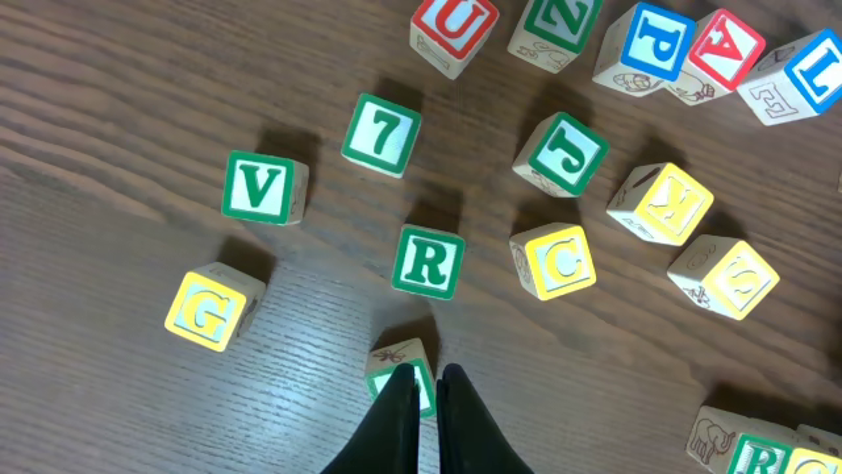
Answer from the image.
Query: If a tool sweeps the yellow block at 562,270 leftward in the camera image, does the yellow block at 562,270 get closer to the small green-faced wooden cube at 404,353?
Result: Yes.
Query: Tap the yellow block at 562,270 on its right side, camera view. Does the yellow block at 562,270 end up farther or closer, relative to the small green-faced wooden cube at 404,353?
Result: Closer.
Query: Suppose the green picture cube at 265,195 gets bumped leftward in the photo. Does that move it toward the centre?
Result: No.
